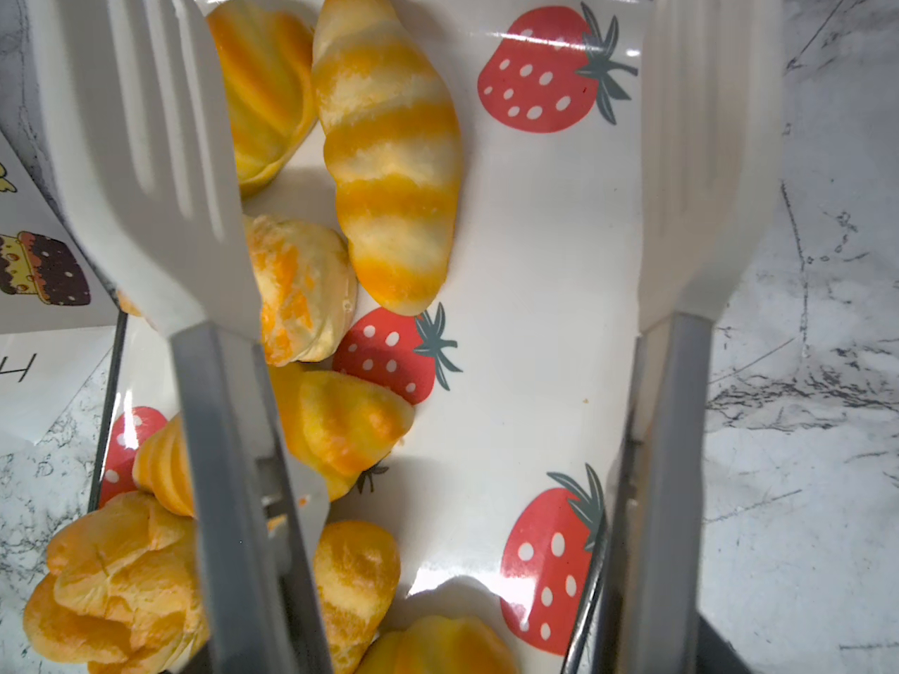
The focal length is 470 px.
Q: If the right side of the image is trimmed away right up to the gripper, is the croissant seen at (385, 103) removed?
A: no
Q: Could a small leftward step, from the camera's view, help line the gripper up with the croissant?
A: yes
